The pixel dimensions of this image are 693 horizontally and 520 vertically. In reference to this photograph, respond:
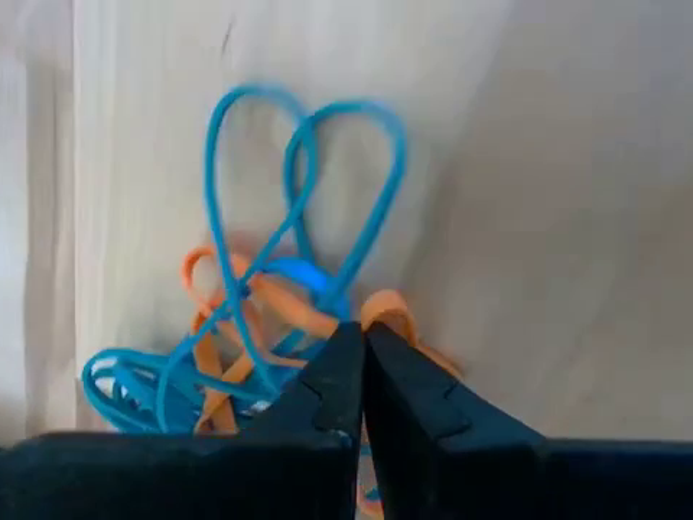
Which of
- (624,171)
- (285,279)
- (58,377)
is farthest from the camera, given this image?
(58,377)

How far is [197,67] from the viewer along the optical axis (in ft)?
0.339

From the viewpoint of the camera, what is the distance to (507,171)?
0.103 m

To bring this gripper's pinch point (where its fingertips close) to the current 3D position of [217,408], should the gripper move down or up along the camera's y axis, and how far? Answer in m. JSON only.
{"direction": "down", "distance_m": 0.023}

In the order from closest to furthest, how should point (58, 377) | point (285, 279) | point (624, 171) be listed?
1. point (624, 171)
2. point (285, 279)
3. point (58, 377)

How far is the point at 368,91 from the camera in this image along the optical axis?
10.0cm

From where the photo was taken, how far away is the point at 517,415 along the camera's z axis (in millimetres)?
130

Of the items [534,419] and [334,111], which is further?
[534,419]

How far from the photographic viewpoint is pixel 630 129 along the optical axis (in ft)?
0.313

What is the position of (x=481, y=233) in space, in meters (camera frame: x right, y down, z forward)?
(0.031, -0.006, 0.110)

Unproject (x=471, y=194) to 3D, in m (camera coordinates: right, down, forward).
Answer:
(0.028, -0.015, 0.106)

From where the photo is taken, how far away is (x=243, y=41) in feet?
0.327

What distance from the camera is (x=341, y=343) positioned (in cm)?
9.4

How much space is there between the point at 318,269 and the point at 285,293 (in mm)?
11

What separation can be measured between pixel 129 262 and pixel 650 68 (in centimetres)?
13.0

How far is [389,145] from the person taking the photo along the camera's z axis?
0.105 metres

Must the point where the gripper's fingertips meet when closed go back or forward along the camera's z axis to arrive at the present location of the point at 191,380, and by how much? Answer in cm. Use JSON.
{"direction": "forward", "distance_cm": 2.2}

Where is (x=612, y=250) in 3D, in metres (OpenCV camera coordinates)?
(0.059, -0.002, 0.106)

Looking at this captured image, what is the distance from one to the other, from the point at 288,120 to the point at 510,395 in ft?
0.300

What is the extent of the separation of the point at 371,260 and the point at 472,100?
4.3cm

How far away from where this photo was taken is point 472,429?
6.2 centimetres

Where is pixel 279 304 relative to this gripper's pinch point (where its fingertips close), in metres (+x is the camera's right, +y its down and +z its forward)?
(-0.021, -0.009, 0.010)

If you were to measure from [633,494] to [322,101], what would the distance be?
0.290 ft

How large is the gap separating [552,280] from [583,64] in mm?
47

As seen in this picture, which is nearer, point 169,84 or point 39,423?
point 169,84

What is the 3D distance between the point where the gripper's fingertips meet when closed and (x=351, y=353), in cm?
2.2

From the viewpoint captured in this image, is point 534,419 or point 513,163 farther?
point 534,419
